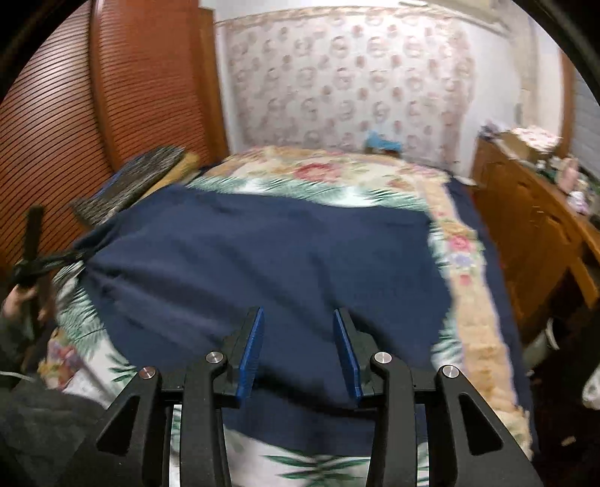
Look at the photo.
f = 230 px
Between the spot at (186, 85) and the spot at (396, 328), what's closest to the camera?
[A] the spot at (396, 328)
[B] the spot at (186, 85)
A
Can you tell if the spot at (349, 238) is more than 10 cm away from the camera?
[A] No
[B] Yes
B
Guess how far the spot at (412, 321) is from the lens.
[A] 21 cm
[B] 6 cm
[C] 11 cm
A
What depth does the camera see the spot at (105, 314) at?
[A] 38 cm
[B] 13 cm
[C] 23 cm
[D] 8 cm
C
hey which is further back, the spot at (488, 261) or the spot at (370, 93)
[A] the spot at (370, 93)
[B] the spot at (488, 261)
A
